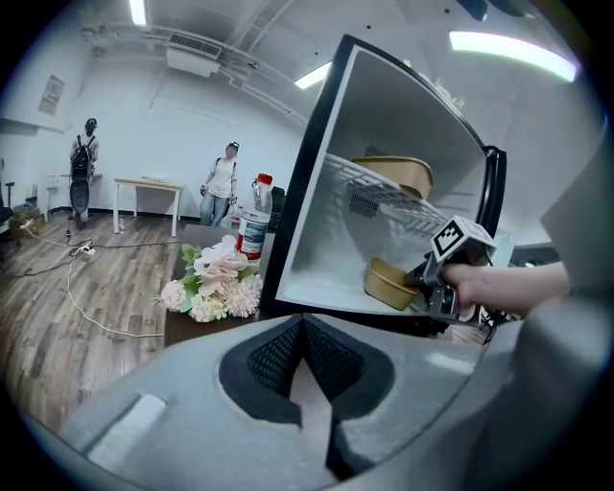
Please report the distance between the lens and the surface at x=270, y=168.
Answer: 2965 mm
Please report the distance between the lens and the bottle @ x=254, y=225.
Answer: 299 mm
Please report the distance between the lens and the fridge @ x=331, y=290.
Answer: 264 mm
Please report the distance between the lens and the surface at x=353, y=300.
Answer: 250 mm
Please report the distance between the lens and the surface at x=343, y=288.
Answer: 283 mm
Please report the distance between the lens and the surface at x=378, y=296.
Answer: 269 mm
